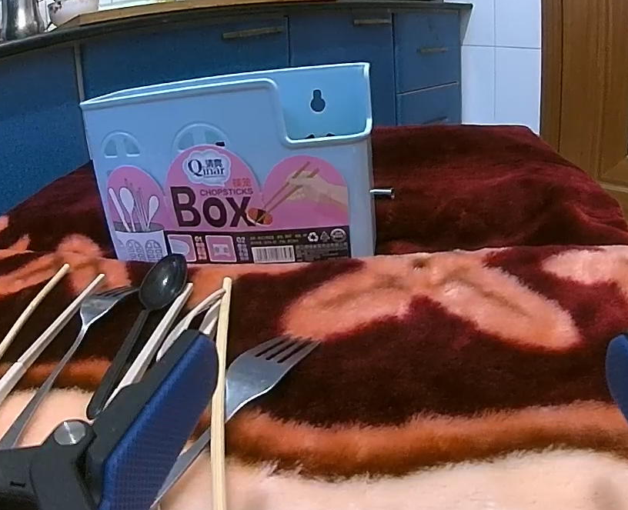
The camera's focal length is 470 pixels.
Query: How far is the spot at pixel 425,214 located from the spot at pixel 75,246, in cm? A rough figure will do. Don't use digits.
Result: twenty-nine centimetres
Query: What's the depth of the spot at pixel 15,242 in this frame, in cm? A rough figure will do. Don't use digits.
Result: thirty-eight centimetres
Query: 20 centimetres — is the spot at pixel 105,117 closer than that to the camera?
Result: no
